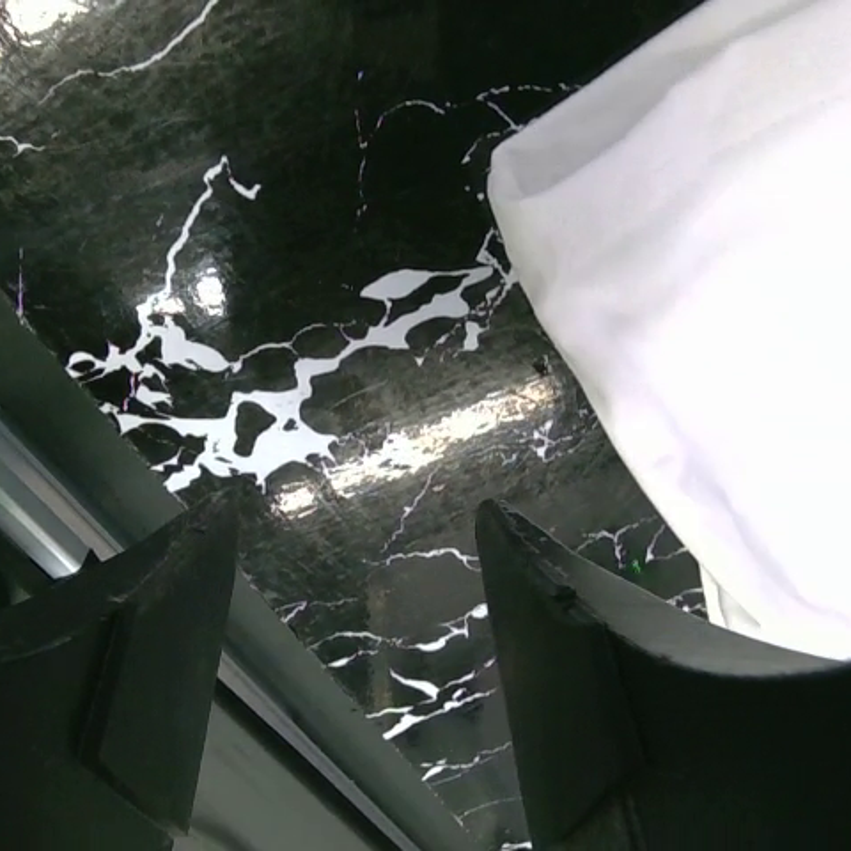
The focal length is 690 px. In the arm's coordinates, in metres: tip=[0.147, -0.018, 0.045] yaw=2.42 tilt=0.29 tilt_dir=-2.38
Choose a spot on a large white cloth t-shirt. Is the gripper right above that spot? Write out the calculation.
Large white cloth t-shirt: at (715, 213)
Where the gripper would land: (355, 421)
Gap right in the image ≈ 0.079 m
Gap up in the image ≈ 0.057 m
Image right, in the arm's axes = (cos(yaw), sin(yaw)) = (cos(2.42), sin(2.42)) = (-0.751, 0.661)
Image up, in the arm's axes = (-sin(yaw), cos(yaw)) = (-0.661, -0.751)
Move = gap right · image right + gap up · image up = 0.079 · (-0.751, 0.661) + 0.057 · (-0.661, -0.751) = (-0.097, 0.009) m
Target = tip + move = (0.147, -0.018) + (-0.097, 0.009) = (0.050, -0.009) m
Distance to move = √((-0.097)² + 0.009²) = 0.097 m
Lined up (within 0.02 m)? 0.097 ≥ 0.02, so no
